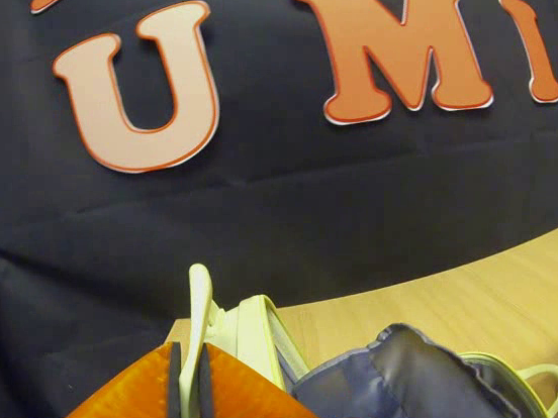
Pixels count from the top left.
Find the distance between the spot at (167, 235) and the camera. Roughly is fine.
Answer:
63 cm
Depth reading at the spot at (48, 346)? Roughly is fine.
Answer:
59 cm
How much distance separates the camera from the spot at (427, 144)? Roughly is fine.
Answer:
61 cm
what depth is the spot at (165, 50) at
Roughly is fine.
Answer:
51 cm
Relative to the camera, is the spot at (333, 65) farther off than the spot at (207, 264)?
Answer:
Nope
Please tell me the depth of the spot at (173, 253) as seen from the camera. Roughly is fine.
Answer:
64 cm
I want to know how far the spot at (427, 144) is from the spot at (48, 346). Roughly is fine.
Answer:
102 cm
